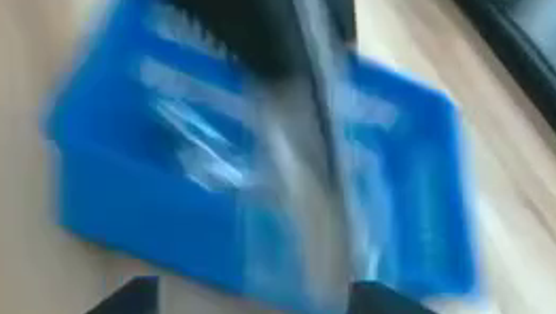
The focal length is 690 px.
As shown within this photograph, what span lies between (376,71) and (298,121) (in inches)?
6.59

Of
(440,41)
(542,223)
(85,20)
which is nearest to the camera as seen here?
(85,20)

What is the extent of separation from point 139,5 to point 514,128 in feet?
0.855

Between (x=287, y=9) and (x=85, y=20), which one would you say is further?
(x=85, y=20)

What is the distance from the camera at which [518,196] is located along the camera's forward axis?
391 millimetres

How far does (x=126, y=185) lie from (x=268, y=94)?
0.089 metres

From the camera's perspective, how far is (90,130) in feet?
0.743

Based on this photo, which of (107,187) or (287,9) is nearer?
(287,9)

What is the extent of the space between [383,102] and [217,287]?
4.42 inches

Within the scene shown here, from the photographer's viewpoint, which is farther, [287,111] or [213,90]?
[213,90]

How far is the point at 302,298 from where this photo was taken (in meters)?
0.249

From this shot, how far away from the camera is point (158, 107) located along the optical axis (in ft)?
0.992

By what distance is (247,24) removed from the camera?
0.431ft

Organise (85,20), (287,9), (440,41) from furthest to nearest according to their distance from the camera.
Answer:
(440,41) → (85,20) → (287,9)

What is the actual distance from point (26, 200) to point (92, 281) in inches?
1.64

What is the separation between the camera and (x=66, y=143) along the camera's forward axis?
0.670ft

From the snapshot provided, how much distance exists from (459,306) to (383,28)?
209 millimetres

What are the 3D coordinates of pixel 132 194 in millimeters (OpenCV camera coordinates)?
(-47, 12, 217)

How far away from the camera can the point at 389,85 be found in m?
0.305

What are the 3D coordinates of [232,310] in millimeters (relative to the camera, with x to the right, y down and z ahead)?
(-18, 58, 258)

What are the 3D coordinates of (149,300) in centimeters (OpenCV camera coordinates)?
(-1.8, 2.0, 9.4)

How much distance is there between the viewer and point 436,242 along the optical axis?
273mm

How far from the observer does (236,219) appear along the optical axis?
21.8 centimetres
